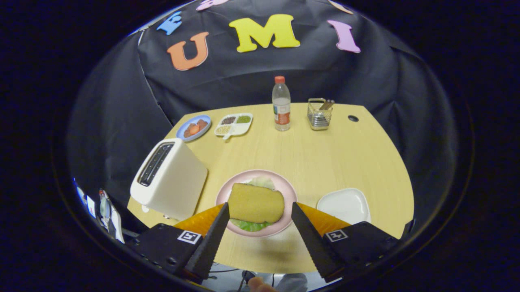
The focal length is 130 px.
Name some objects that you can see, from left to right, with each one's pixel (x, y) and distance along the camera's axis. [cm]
white toaster: [170, 181], 23.0 cm
white divided dish: [236, 128], 52.8 cm
bread slice: [251, 203], 26.7 cm
green lettuce: [263, 181], 32.6 cm
pink plate: [281, 184], 31.8 cm
plastic bottle: [281, 96], 38.9 cm
wire basket: [318, 119], 44.1 cm
white divided dish: [350, 205], 24.3 cm

